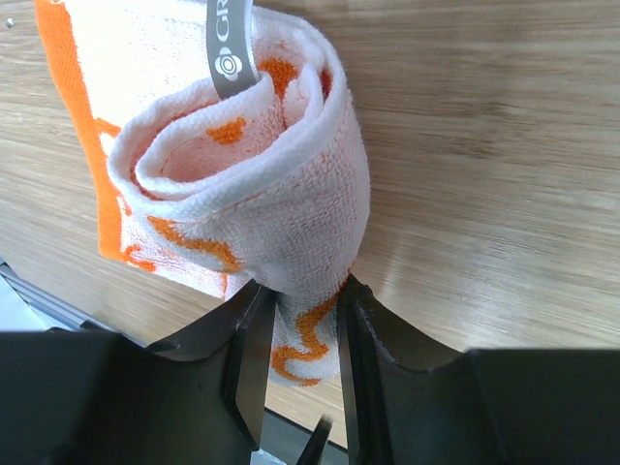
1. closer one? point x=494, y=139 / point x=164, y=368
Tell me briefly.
Point x=164, y=368, I think.
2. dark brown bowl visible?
No.
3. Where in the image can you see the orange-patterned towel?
x=291, y=223
